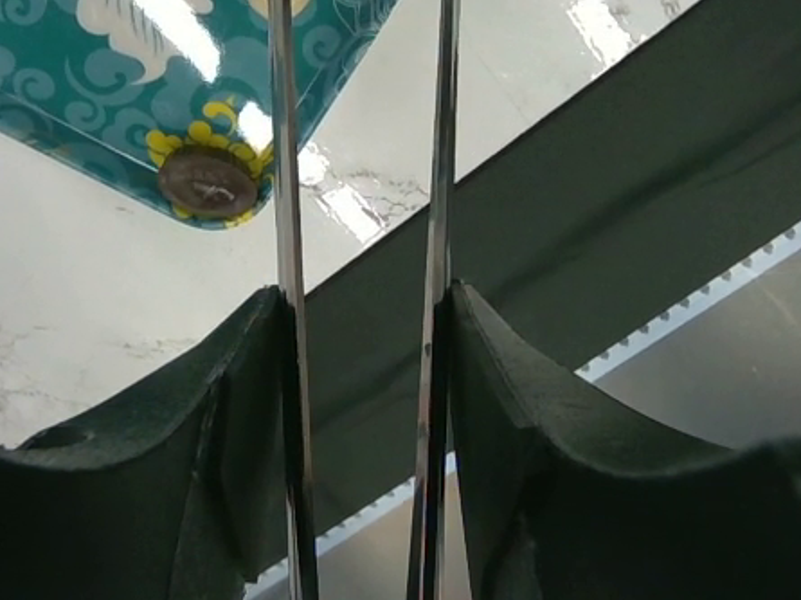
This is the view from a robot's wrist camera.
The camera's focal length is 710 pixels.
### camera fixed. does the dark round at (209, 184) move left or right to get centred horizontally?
right

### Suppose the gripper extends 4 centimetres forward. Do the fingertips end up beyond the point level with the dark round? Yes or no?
no

